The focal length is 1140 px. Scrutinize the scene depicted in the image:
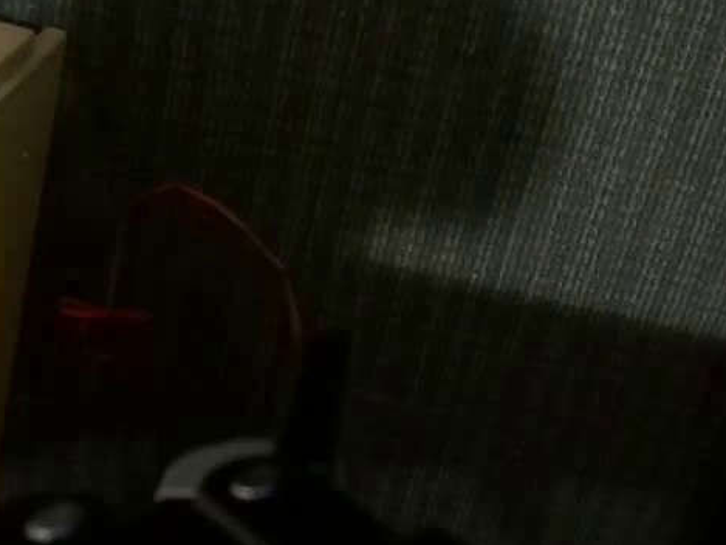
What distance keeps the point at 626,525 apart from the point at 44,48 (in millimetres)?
719

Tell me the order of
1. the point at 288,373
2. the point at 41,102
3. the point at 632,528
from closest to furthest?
1. the point at 41,102
2. the point at 288,373
3. the point at 632,528

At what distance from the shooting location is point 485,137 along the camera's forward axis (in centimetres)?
96.3

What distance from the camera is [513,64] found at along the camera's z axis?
0.933 m

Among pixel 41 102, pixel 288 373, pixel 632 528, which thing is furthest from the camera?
pixel 632 528

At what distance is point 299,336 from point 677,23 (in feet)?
1.432

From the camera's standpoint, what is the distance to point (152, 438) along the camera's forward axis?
1113mm

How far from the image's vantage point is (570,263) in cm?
101.7

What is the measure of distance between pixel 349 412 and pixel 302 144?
27.6 centimetres

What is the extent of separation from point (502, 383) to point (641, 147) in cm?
26.5

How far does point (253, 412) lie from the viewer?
1.098 metres

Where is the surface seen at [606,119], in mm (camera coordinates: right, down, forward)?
(208, -130, 953)

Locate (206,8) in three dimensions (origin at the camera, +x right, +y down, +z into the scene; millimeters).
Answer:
(-123, -212, 920)

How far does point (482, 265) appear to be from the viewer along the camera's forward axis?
40.19 inches

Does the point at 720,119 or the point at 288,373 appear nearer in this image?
the point at 720,119

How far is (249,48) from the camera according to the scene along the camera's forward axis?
935mm

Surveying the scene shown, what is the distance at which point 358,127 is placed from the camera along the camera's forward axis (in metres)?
0.963

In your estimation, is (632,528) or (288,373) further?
(632,528)

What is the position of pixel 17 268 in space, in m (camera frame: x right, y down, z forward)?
(-0.287, -0.004, 0.982)

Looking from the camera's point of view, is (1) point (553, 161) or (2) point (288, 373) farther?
(2) point (288, 373)

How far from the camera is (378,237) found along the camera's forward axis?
101.0 centimetres

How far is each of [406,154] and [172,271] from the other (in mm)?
236

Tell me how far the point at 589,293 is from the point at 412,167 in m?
0.204
